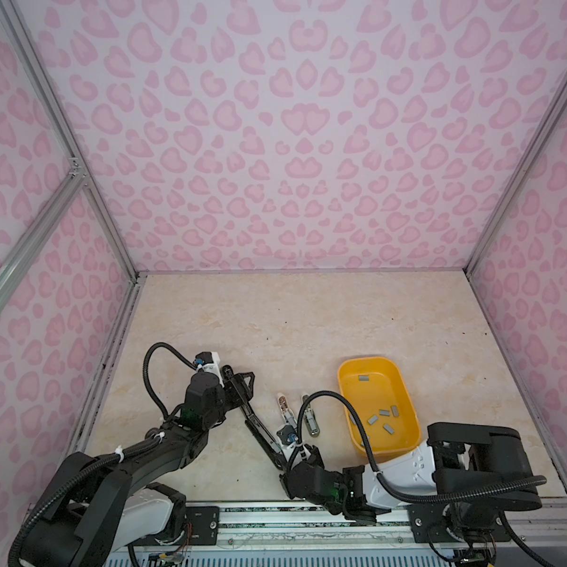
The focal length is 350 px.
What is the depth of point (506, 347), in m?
1.088
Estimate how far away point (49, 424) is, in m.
0.851
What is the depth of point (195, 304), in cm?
114.9
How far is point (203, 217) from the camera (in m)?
1.101
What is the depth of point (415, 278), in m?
1.219
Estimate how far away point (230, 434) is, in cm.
88.0
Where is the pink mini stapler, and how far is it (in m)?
(280, 398), 0.869 m
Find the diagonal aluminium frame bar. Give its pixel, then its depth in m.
(9, 270), 0.692 m
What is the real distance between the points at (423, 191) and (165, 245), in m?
0.828
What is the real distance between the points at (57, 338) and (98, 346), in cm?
19.7
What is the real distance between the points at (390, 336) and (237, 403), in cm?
52.0
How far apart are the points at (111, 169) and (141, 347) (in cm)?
50.8
